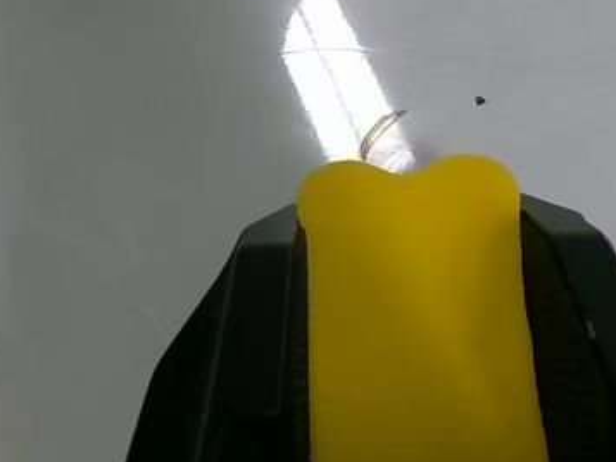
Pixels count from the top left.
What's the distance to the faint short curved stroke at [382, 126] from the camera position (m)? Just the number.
0.124
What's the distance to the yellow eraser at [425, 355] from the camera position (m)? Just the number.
0.077
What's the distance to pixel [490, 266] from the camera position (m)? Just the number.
0.083
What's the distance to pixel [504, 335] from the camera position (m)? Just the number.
0.079
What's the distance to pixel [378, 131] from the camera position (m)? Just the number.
0.124
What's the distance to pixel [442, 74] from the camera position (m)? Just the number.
0.126
